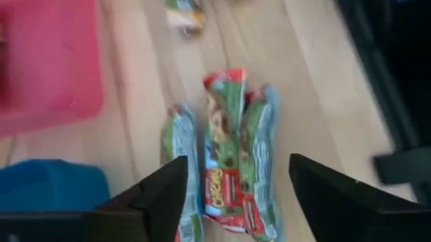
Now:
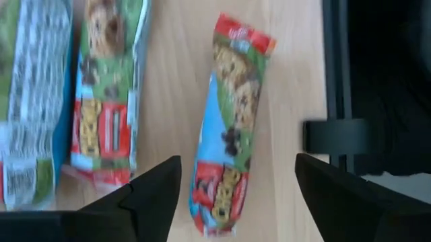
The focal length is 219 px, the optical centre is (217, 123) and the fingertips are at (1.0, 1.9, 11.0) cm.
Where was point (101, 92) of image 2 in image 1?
[222, 163]
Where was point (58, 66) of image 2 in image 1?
[193, 153]
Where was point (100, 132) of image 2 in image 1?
[223, 189]
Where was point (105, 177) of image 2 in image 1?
[228, 221]
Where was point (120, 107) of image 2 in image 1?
[234, 172]
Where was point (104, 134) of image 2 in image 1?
[225, 190]
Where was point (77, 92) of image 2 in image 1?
[206, 164]
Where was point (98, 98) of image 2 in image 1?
[220, 167]
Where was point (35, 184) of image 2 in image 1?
[193, 234]
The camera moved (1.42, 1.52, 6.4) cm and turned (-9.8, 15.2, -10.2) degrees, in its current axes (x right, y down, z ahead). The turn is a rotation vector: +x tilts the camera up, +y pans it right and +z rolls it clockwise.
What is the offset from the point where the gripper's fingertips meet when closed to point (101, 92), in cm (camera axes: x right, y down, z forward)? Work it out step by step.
In image 1: (222, 163)
Lens distortion: small
With the camera's turn undone = (222, 163) rotated by (9.8, -15.2, 10.2) degrees = (159, 121)
Disparity in x = 159 − 101 = 58 px
Pixels from centre = 159 − 217 = -58 px
Depth = (focal length × move right − pixels from centre × move ahead) ÷ disparity = (219 × 1.42 − (-58) × 6.4) ÷ 58 = (310.98 − (-371.2)) ÷ 58 = 682.18 ÷ 58 = 11.8 cm
Right of the camera = (x − centre x) × depth ÷ focal length = (101 − 217) × 11.8 ÷ 219 = -6.3 cm
Down from the camera = (y − centre y) × depth ÷ focal length = (92 − 123) × 11.8 ÷ 219 = -1.7 cm
From the fingertips = (right, down, depth) − fingertips = (-6.3, -1.7, 11.8) − (1.0, 1.9, 11.0) = (-7.3, -3.6, 0.8) cm
Would closing now pinch that exact spot? no
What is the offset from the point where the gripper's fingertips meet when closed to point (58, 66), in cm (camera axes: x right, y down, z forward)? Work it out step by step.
In image 1: (193, 153)
Lens distortion: small
With the camera's turn undone = (193, 153) rotated by (9.8, -15.2, 10.2) degrees = (130, 106)
Disparity in x = 130 − 58 = 72 px
Pixels from centre = 130 − 217 = -87 px
Depth = (focal length × move right − pixels from centre × move ahead) ÷ disparity = (219 × 1.42 − (-87) × 6.4) ÷ 72 = (310.98 − (-556.8)) ÷ 72 = 867.78 ÷ 72 = 12.1 cm
Right of the camera = (x − centre x) × depth ÷ focal length = (58 − 217) × 12.1 ÷ 219 = -8.8 cm
Down from the camera = (y − centre y) × depth ÷ focal length = (66 − 123) × 12.1 ÷ 219 = -3.1 cm
From the fingertips = (right, down, depth) − fingertips = (-8.8, -3.1, 12.1) − (1.0, 1.9, 11.0) = (-9.8, -5.0, 1.1) cm
Would closing now pinch that exact spot? no
